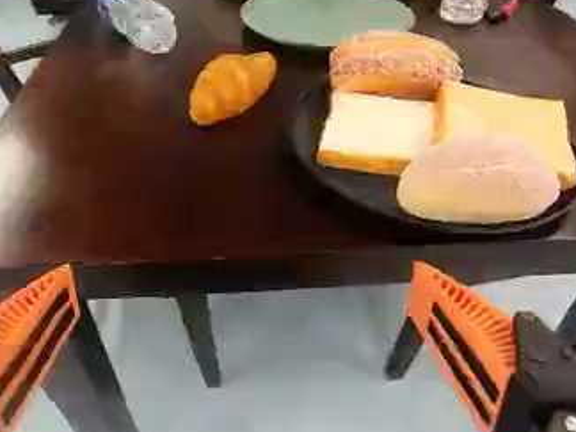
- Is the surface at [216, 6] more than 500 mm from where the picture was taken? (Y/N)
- Y
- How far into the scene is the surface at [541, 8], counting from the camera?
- 70.1 cm from the camera.
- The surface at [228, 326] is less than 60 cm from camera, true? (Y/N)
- N
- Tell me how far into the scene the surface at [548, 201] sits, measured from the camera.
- 31.7 cm or so.
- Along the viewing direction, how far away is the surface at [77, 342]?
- Estimated at 41.0 cm.
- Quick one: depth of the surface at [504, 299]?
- 117.6 cm, roughly.
